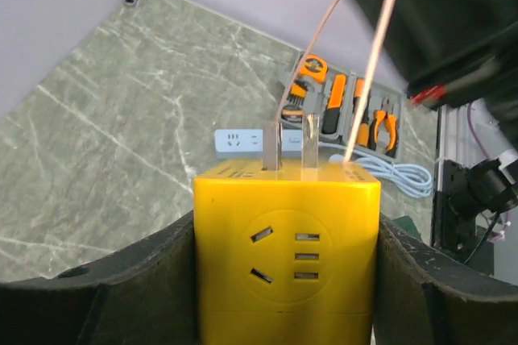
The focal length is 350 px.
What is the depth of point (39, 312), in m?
0.049
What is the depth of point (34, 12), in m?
0.486
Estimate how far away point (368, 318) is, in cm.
11.1
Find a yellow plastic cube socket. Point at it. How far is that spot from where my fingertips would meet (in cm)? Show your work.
Where the fingertips would meet: pixel (291, 211), depth ≈ 14.9 cm
Yellow plastic cube socket: pixel (286, 221), depth ≈ 10.7 cm
Ahead = object depth - fingertip depth = 10.7 - 14.9 = -4.2 cm
Right of the fingertips ≈ 0.0 cm
Down from the fingertips ≈ -0.2 cm
Distance = sqrt(ahead^2 + right^2 + down^2) = sqrt((-4.2)^2 + 0.0^2 + (-0.2)^2) = 4.2 cm
